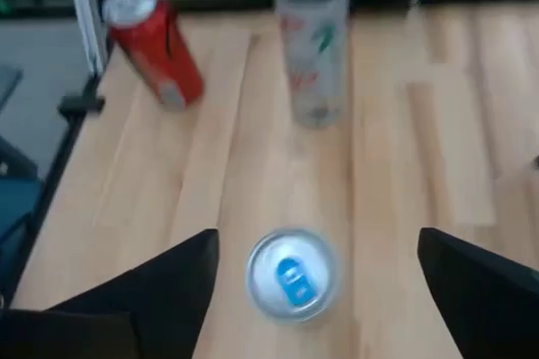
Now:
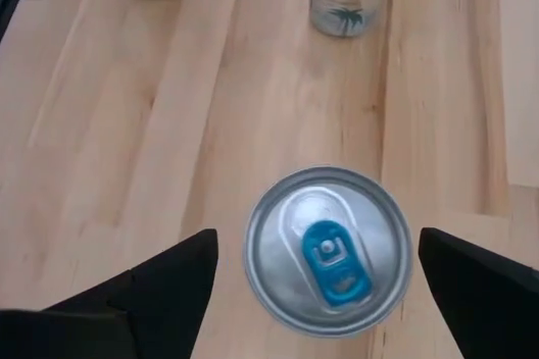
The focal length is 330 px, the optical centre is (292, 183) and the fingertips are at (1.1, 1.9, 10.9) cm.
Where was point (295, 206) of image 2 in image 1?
[273, 251]
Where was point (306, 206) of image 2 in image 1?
[280, 249]
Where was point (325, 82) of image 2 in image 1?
[306, 160]
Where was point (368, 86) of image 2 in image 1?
[338, 160]
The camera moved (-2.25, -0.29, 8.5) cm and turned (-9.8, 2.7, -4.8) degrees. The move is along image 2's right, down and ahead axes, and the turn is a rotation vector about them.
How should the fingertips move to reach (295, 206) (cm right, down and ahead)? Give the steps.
In image 1: (273, 251)
Lens distortion: small
With the camera's turn undone = (273, 251) rotated by (9.8, -2.7, 4.8) degrees = (255, 191)
Shift in x = 255 - 295 = -40 px
Pixels from centre = 255 - 292 = -37 px
Depth = (focal length · move right - pixels from centre · move ahead) / shift = (330 · (-2.25) - (-37) · 8.5) / (-40) = (-742.5 - (-314.5)) / (-40) = -428 / (-40) = 10.7 cm
Right of the camera = (x - centre x) · depth / focal length = (295 - 292) · 10.7 / 330 = 0.1 cm
Down from the camera = (y - centre y) · depth / focal length = (206 - 183) · 10.7 / 330 = 0.7 cm
From the fingertips = (right, down, depth) - fingertips = (0.1, 0.7, 10.7) - (1.1, 1.9, 10.9) = (-1.0, -1.2, -0.2) cm
Between the fingers? maybe
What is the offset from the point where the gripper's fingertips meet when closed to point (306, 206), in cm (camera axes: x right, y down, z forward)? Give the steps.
In image 1: (280, 249)
Lens distortion: small
With the camera's turn undone = (280, 249) rotated by (9.8, -2.7, 4.8) degrees = (262, 190)
Shift in x = 262 - 306 = -44 px
Pixels from centre = 262 - 292 = -30 px
Depth = (focal length · move right - pixels from centre · move ahead) / shift = (330 · (-2.25) - (-30) · 8.5) / (-44) = (-742.5 - (-255)) / (-44) = -487.5 / (-44) = 11.1 cm
Right of the camera = (x - centre x) · depth / focal length = (306 - 292) · 11.1 / 330 = 0.5 cm
Down from the camera = (y - centre y) · depth / focal length = (206 - 183) · 11.1 / 330 = 0.8 cm
From the fingertips = (right, down, depth) - fingertips = (0.5, 0.8, 11.1) - (1.1, 1.9, 10.9) = (-0.6, -1.1, 0.2) cm
Between the fingers? maybe
